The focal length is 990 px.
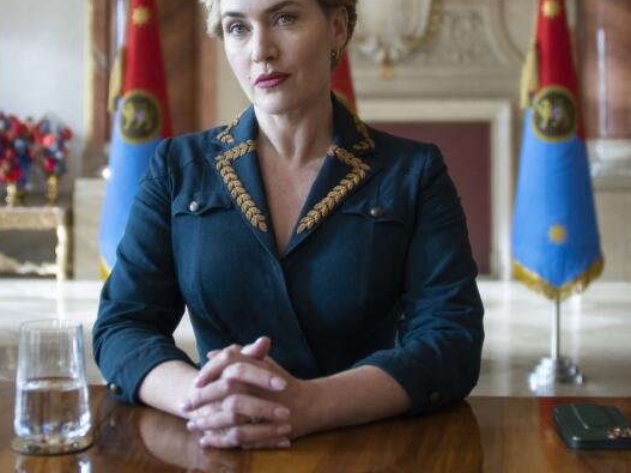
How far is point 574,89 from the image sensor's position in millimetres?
4811

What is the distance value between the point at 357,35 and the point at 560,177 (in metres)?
4.28

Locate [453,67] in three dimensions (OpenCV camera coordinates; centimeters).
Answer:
(123, -152, 884)

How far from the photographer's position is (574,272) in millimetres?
4783

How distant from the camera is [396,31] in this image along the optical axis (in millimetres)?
8788

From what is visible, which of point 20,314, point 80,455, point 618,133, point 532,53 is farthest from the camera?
point 618,133

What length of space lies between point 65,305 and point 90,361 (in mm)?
1943

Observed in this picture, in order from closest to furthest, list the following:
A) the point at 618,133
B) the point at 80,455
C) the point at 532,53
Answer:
1. the point at 80,455
2. the point at 532,53
3. the point at 618,133

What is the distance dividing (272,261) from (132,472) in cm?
54

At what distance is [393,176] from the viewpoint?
1.66 metres

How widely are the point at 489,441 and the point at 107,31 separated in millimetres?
8247

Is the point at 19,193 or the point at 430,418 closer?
the point at 430,418

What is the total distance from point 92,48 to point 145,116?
4.22m

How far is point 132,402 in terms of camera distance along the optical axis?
58.1 inches

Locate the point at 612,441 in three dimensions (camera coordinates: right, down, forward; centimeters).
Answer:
(36, 24, 123)

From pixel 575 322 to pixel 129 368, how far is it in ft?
17.1

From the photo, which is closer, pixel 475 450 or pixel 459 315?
pixel 475 450

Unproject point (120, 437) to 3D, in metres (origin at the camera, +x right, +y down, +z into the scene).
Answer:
(-0.25, 0.26, 1.29)

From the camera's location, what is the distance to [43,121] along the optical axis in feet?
29.2

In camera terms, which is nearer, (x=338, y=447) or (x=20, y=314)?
(x=338, y=447)

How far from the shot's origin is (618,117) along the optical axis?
833 centimetres

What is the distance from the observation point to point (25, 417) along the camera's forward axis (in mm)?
1209

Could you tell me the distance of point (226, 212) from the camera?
1.65m
